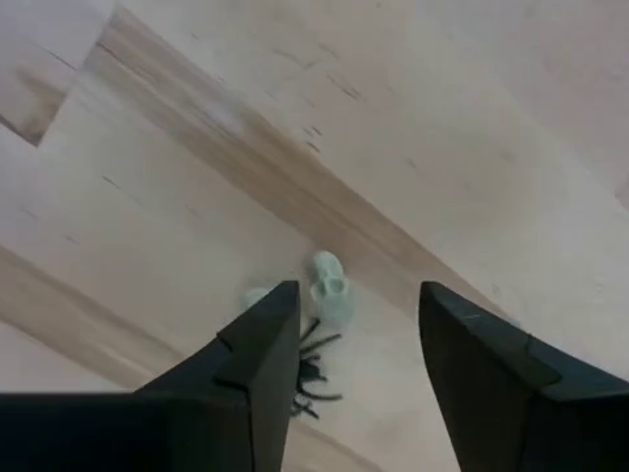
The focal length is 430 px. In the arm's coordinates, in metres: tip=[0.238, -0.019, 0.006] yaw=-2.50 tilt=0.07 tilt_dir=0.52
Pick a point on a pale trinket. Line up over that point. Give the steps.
Pale trinket: at (329, 278)
Spot straight below the gripper: (369, 278)
Gap right in the image: about -0.012 m
Gap up in the image: about 0.001 m
Image right, in the arm's axes = (cos(yaw), sin(yaw)) = (cos(-2.50), sin(-2.50)) = (-0.801, -0.598)
Image up, in the arm's axes = (-sin(yaw), cos(yaw)) = (0.598, -0.801)
Move = gap right * image right + gap up * image up = -0.012 * (-0.801, -0.598) + 0.001 * (0.598, -0.801) = (0.010, 0.006) m
Target = tip + move = (0.238, -0.019) + (0.010, 0.006) = (0.248, -0.013) m
Length of the move = sqrt(0.010^2 + 0.006^2) = 0.012 m
Already lined up (within 0.02 m)? 0.012 < 0.02, so yes
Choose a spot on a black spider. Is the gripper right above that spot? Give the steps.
Black spider: at (312, 370)
Spot straight below the gripper: (369, 278)
Gap right in the image: about -0.017 m
Gap up in the image: about -0.030 m
Image right, in the arm's axes = (cos(yaw), sin(yaw)) = (cos(-2.50), sin(-2.50)) = (-0.801, -0.598)
Image up, in the arm's axes = (-sin(yaw), cos(yaw)) = (0.598, -0.801)
Move = gap right * image right + gap up * image up = -0.017 * (-0.801, -0.598) + (-0.030) * (0.598, -0.801) = (-0.004, 0.034) m
Target = tip + move = (0.238, -0.019) + (-0.004, 0.034) = (0.234, 0.015) m
Length of the move = sqrt((-0.004)^2 + 0.034^2) = 0.034 m
Lined up (within 0.02 m)? 0.034 >= 0.02, so no
